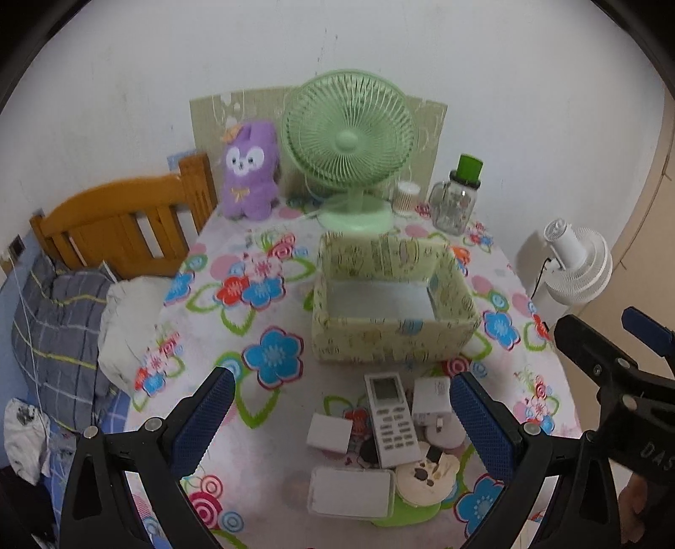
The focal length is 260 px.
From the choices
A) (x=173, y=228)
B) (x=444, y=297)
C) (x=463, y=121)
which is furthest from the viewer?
(x=173, y=228)

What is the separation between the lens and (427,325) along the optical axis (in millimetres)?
266

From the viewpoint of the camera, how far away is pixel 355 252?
37.7cm

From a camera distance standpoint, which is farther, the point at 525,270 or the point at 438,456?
the point at 525,270

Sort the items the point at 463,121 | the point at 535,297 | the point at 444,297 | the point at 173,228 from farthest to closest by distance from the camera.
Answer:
the point at 535,297 → the point at 173,228 → the point at 463,121 → the point at 444,297

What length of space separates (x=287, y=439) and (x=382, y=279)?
27.6 centimetres

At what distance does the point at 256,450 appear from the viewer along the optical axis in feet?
0.822

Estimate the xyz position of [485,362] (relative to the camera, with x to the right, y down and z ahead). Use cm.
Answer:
(22.1, 10.2, 34.2)

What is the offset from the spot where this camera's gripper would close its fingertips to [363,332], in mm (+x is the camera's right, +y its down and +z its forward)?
(24, 3, 137)

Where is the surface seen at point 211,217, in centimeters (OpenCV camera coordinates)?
(-31.4, -19.0, 55.5)

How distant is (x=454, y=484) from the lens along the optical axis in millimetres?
229

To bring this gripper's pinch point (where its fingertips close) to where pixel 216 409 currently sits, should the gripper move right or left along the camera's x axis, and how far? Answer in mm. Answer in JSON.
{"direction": "left", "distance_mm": 50}

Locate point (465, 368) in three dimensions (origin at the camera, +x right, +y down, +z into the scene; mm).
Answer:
(181, 106, 336)

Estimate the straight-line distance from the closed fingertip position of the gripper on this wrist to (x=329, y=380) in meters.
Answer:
0.203

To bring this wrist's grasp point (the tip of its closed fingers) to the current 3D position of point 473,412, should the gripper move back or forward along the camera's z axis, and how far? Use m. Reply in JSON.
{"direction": "back", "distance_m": 0.045}

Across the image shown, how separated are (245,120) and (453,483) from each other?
2.414 feet

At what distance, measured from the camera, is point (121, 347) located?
369 mm

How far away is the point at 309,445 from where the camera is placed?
26.2 cm

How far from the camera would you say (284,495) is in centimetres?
21.9

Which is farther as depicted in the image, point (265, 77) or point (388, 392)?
point (265, 77)

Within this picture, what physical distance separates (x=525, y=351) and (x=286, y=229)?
518 mm

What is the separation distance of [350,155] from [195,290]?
339 millimetres

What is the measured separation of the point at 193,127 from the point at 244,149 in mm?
173

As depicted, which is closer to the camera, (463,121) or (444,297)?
(444,297)

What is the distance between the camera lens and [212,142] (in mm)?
483

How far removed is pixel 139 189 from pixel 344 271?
0.608 meters

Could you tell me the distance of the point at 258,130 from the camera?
17.91 inches
